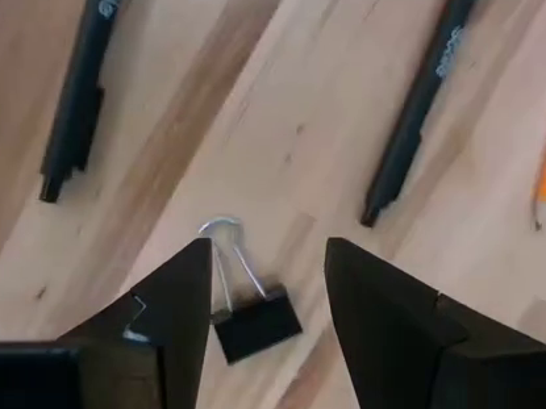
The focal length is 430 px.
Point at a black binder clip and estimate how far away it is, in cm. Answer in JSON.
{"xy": [254, 325], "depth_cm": 16.9}
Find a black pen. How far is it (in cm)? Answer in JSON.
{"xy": [397, 157], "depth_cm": 16.7}
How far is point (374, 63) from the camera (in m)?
0.16
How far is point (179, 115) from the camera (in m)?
0.15
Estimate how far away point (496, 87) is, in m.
0.18
